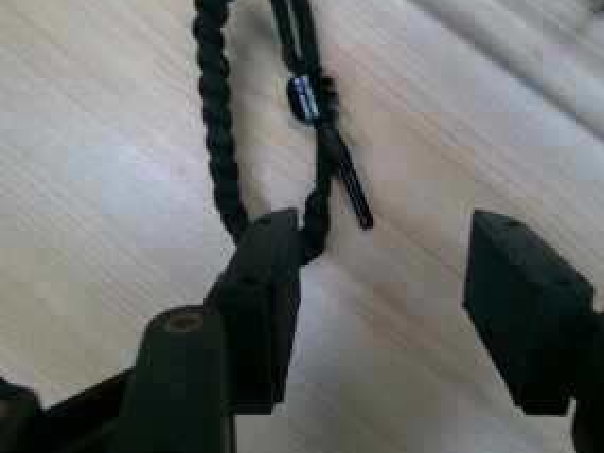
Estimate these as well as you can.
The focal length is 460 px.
the spot at (329, 261) ↔ the spot at (407, 233) distance (inches) ... 1.0
range to the spot at (407, 233) (inches) ... 5.3
camera-to-spot at (299, 375) distance (inches) ... 5.7
